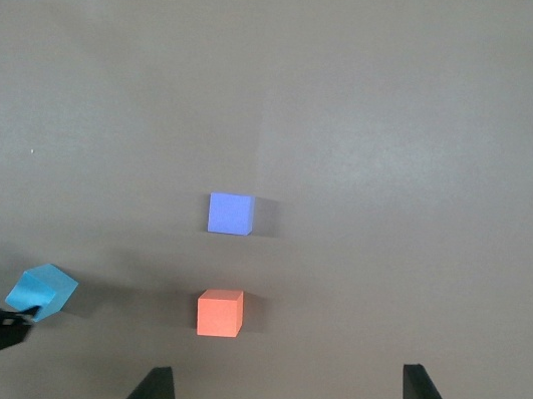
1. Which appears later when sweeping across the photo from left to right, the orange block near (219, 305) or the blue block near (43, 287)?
the orange block
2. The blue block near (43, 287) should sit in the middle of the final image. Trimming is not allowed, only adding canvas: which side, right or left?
left
